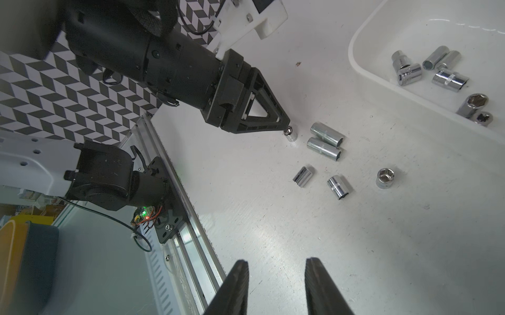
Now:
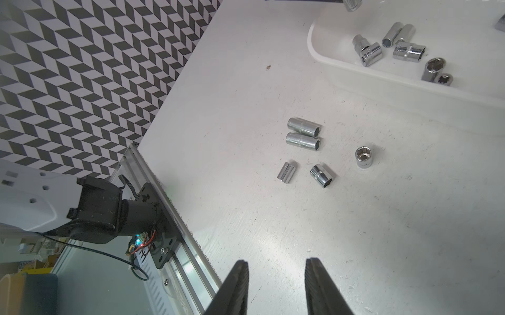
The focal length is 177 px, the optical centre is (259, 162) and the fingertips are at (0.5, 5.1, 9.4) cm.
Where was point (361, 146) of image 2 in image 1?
[384, 166]
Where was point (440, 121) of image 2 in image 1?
[468, 158]
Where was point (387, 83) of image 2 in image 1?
[422, 110]
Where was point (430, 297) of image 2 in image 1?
out of view
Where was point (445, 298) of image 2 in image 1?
out of view
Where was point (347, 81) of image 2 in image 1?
[382, 98]
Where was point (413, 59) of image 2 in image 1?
[453, 88]
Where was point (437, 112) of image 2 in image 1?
[468, 149]
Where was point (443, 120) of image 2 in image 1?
[473, 158]
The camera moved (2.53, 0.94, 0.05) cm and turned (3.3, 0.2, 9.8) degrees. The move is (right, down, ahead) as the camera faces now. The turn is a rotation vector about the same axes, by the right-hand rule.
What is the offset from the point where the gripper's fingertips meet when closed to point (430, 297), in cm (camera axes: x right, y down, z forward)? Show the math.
Match in image 1: out of view, so can't triangulate
Depth by eye ≈ 15.1 cm
Right of the camera ≈ 14.6 cm
Down from the camera ≈ 10.9 cm
Offset = (right, down, depth) − fingertips = (14.6, 10.9, 15.1) − (0.5, 5.1, 9.4) = (14.1, 5.8, 5.7) cm
Between the fingers? no
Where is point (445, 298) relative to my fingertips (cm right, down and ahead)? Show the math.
Match in image 1: out of view, so can't triangulate
Depth by eye ≈ 14.6 cm
Right of the camera ≈ 15.4 cm
Down from the camera ≈ 10.6 cm
Offset = (right, down, depth) − fingertips = (15.4, 10.6, 14.6) − (0.5, 5.1, 9.4) = (14.9, 5.5, 5.2) cm
Between the fingers? no
